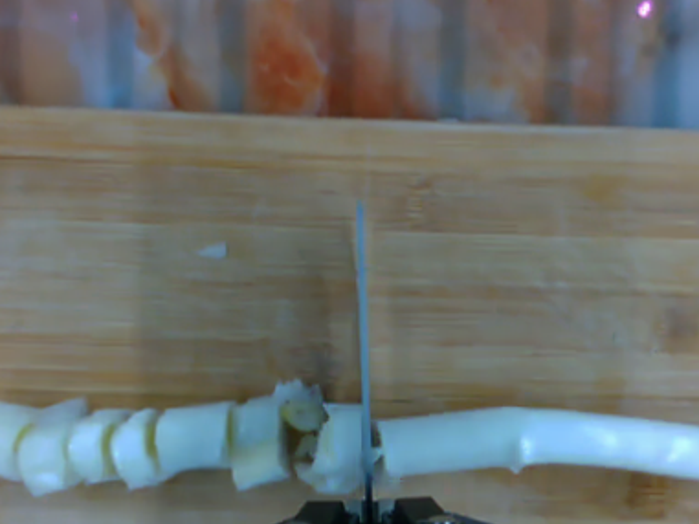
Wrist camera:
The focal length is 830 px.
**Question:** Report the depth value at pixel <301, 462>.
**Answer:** 28.4 cm

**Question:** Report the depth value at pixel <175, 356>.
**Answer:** 29.1 cm

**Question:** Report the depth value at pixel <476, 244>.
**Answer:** 29.1 cm

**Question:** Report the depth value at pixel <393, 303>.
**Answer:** 29.1 cm

